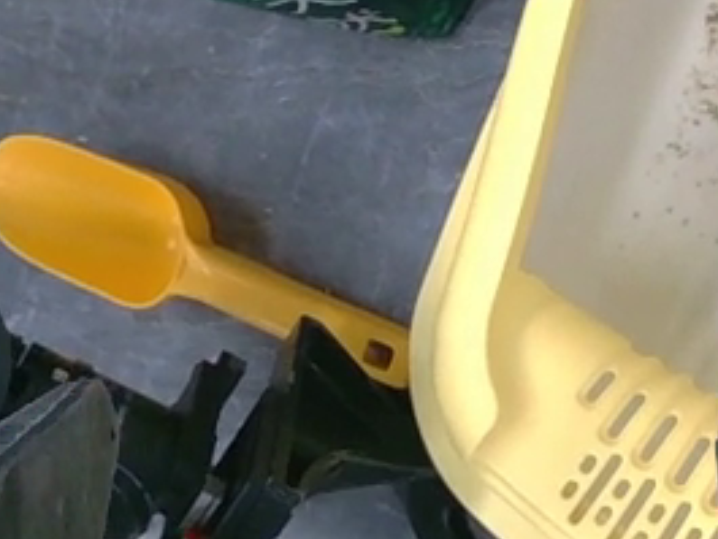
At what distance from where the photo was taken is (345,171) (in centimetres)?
52.1

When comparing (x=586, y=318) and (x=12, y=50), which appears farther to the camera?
(x=12, y=50)

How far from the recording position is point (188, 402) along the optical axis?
0.388 metres

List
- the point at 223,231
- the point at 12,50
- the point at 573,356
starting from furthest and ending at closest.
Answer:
the point at 12,50, the point at 223,231, the point at 573,356

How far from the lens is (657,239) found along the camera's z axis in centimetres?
44.3

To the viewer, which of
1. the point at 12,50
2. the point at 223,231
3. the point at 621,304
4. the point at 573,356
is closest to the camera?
the point at 573,356

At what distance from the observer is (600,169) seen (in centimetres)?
44.0

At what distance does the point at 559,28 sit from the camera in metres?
0.334

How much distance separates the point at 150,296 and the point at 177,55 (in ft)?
0.424

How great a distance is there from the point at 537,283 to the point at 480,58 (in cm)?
14.8

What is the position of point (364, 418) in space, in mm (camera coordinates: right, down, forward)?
(3, 53, 418)

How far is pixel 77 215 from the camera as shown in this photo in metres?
0.534

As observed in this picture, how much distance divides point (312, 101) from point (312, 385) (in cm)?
17.2

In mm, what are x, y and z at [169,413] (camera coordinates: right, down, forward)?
(-60, 46, 377)

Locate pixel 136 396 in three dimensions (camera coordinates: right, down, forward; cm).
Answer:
(-7.0, 4.1, 37.7)

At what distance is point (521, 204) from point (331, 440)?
104 mm

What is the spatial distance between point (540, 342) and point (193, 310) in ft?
0.741

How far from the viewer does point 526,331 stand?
14.61 inches

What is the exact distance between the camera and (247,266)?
0.500m

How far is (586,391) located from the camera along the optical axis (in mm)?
362

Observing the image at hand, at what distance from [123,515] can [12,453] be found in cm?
23.5

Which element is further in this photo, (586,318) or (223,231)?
(223,231)

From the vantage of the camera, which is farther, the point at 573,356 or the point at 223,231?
the point at 223,231
